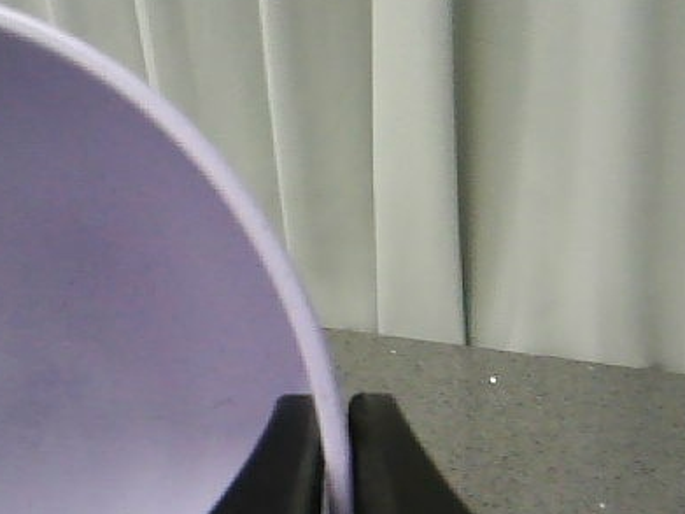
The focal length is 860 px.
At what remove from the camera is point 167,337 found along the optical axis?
0.164 m

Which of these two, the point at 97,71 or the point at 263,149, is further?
the point at 263,149

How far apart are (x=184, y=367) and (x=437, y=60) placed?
0.606m

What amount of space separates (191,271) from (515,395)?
66.6cm

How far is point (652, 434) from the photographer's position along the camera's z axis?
71.8 cm

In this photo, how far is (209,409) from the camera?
0.163m

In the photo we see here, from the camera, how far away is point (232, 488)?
9.1 centimetres

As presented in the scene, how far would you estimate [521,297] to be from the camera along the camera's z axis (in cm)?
83.6

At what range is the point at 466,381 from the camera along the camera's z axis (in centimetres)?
80.9

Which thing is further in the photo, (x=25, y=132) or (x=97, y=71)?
(x=25, y=132)

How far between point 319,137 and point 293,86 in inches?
2.18

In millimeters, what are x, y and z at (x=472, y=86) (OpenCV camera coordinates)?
(114, -150, 758)

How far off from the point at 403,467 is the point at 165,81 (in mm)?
792

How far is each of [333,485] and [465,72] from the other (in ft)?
2.255

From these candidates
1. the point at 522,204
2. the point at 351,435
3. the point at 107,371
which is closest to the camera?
the point at 351,435

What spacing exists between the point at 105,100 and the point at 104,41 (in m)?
0.780

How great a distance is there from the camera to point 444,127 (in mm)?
756

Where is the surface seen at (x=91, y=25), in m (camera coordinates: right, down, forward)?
(-0.250, -0.231, 0.860)

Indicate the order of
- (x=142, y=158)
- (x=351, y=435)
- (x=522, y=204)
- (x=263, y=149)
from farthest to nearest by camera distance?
(x=263, y=149)
(x=522, y=204)
(x=142, y=158)
(x=351, y=435)

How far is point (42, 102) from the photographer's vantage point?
0.461 feet

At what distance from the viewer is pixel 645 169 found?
2.393 feet

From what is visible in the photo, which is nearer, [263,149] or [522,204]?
[522,204]

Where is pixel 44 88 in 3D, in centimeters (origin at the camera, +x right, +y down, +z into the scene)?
(-4.8, -2.7, 13.8)
